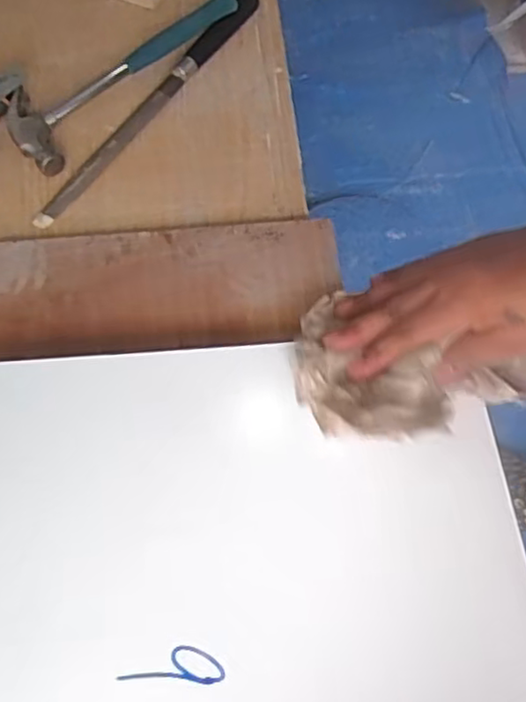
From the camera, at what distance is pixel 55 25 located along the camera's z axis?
0.67 m

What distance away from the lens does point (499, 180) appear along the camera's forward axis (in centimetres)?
134.9

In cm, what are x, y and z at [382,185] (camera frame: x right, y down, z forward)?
(23.3, -32.5, 131.9)

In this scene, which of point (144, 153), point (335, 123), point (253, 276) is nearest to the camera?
point (253, 276)

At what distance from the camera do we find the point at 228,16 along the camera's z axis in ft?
2.07

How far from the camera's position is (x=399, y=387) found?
0.43 m

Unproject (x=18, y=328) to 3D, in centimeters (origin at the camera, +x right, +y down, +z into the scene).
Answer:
(-18.6, -1.8, 51.1)

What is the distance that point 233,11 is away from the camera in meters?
0.63

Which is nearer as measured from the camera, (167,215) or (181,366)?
(181,366)

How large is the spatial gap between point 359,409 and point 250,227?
0.19 metres

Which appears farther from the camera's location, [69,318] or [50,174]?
[50,174]

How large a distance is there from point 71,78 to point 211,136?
0.17 m

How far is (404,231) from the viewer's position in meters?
1.28

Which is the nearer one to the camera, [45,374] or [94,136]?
[45,374]

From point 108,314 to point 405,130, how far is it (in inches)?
41.23

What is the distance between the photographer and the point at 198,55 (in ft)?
2.08

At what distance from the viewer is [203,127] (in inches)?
23.70

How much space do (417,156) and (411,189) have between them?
83mm

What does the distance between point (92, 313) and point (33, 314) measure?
0.05 m

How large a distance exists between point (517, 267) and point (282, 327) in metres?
0.17

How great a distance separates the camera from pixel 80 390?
46.6cm

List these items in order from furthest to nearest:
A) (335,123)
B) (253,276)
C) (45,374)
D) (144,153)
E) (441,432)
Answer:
(335,123), (144,153), (253,276), (45,374), (441,432)

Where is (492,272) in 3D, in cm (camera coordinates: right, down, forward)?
(14.2, -5.0, 43.0)
